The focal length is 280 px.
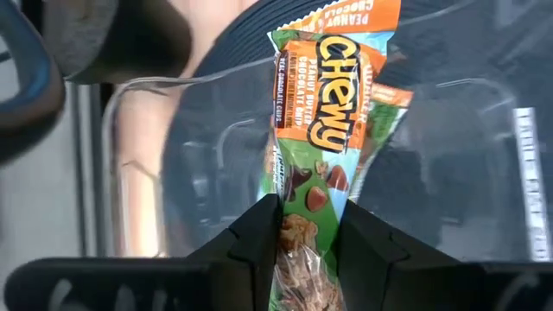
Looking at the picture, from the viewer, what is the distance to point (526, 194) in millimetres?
176

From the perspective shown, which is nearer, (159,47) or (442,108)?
(442,108)

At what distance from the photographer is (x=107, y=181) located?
0.322 m

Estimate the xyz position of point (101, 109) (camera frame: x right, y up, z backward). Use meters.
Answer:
(-0.210, 0.058, -0.329)

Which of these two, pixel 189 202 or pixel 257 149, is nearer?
pixel 257 149

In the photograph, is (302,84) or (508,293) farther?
(302,84)

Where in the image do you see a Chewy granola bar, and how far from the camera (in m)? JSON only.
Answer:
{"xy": [324, 148], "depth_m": 0.089}

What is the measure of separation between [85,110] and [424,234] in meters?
0.378

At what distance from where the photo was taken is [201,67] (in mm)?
280

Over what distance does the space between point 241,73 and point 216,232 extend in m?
0.151

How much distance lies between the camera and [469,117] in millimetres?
188

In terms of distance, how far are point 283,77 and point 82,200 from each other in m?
0.342

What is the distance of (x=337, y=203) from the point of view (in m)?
0.090

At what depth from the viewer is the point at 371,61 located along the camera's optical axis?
0.098m

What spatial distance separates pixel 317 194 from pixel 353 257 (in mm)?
22

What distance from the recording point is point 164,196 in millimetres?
293

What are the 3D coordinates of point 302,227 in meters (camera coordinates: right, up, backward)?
(0.008, -0.023, -0.092)

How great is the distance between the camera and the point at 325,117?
8.9 centimetres
